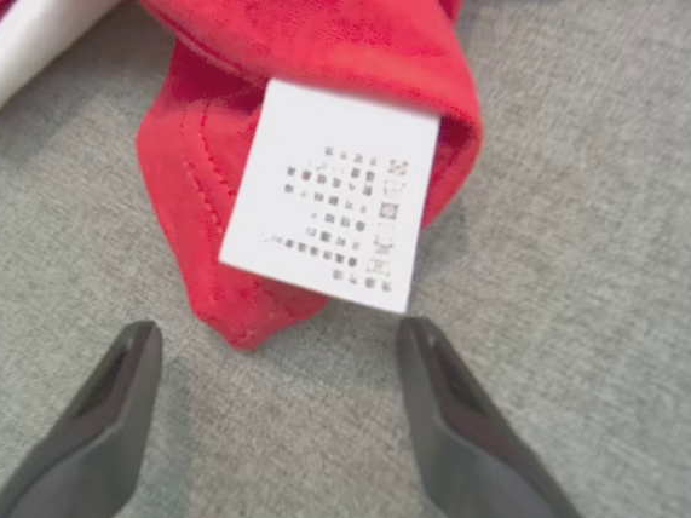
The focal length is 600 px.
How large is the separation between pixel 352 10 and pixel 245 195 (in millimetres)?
32

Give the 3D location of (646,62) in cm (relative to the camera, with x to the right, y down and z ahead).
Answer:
(5.5, -3.6, 11.9)

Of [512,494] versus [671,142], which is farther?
[671,142]

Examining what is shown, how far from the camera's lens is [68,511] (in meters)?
0.063

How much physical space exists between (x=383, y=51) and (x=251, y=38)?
0.067 feet

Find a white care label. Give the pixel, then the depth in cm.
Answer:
(330, 194), 8.8 cm

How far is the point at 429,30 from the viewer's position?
9.4 centimetres

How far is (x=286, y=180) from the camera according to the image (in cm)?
8.9

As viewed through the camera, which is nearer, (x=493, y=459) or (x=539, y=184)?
(x=493, y=459)

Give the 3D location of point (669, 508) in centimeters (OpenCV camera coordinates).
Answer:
(4.4, 3.4, 8.5)

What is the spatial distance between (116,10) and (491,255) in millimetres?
113

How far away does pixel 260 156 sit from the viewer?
0.298 feet

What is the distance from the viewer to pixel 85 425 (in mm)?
75

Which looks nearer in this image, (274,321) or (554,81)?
(274,321)

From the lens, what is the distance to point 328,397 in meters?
0.098

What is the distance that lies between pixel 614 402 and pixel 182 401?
6.8 cm

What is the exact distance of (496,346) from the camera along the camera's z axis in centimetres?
9.8

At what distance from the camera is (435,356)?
92mm
